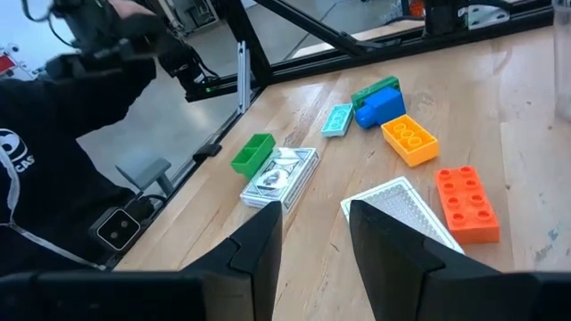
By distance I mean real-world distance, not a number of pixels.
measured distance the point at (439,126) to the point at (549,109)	4 in
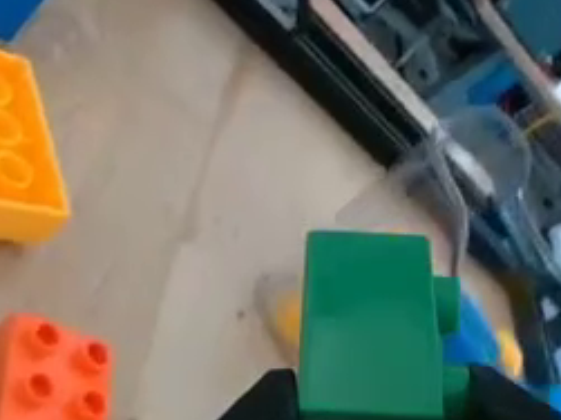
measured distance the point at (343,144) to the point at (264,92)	3 in
